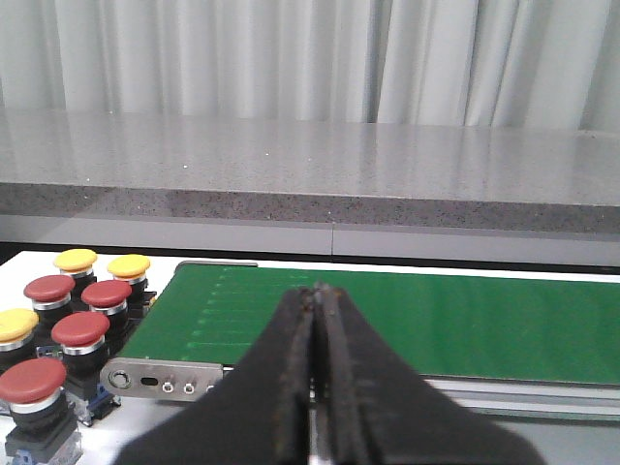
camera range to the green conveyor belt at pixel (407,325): 0.377 m
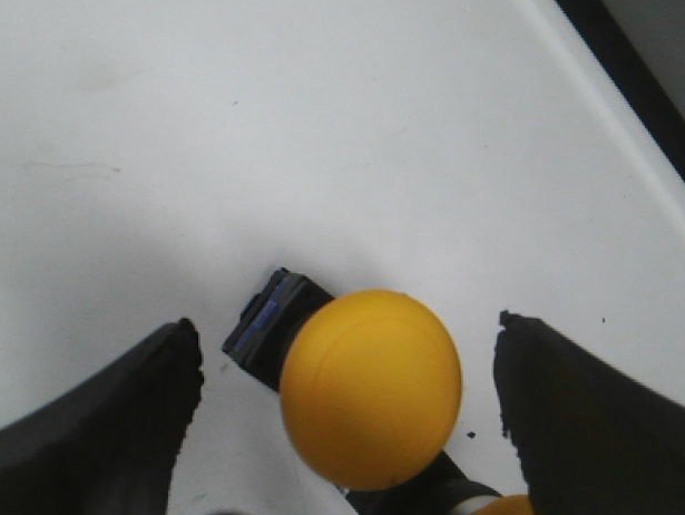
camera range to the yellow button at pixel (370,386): 0.110 m
